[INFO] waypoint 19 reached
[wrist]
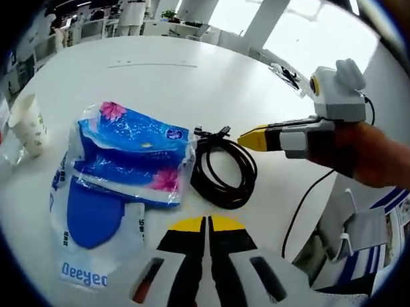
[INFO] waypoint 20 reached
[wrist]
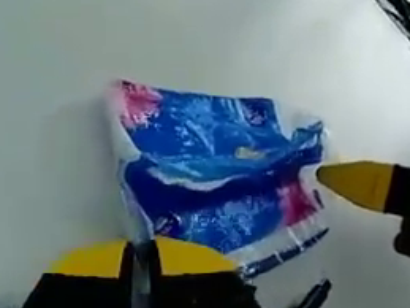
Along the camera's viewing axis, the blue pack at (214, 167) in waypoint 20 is 6.3 in out.
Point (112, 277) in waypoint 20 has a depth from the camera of 3.5 in.
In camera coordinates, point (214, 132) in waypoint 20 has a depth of 7.0 in.
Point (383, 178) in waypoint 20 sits 6.3 in from the camera.
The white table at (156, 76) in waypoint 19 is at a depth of 11.9 in.
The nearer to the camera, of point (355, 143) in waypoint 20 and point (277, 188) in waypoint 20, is point (277, 188) in waypoint 20.
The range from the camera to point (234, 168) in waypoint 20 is 6.4 in.
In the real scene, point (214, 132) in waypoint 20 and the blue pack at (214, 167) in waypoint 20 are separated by 1.0 in, point to point.
